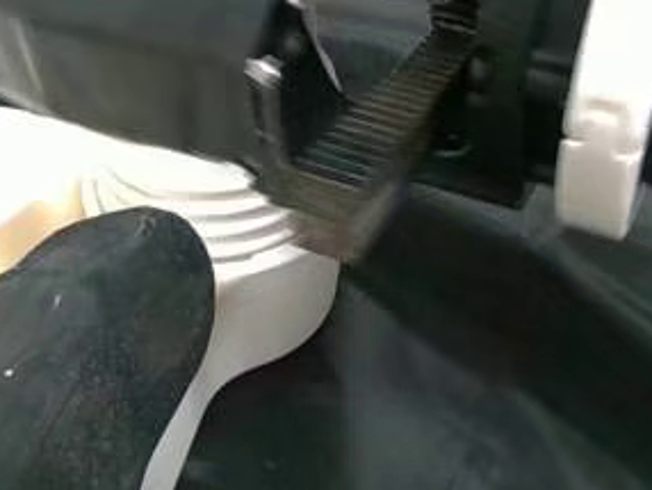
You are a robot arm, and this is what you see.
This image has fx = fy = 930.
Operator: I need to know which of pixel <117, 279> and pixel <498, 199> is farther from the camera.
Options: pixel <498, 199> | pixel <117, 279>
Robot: pixel <498, 199>
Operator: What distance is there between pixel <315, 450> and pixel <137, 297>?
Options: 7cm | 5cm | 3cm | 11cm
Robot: 11cm
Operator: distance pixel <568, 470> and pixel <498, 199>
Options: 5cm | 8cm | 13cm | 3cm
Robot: 8cm
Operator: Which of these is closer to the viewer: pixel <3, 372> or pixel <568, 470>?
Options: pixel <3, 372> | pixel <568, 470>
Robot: pixel <3, 372>
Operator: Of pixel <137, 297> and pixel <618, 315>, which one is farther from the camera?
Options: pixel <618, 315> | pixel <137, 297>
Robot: pixel <618, 315>
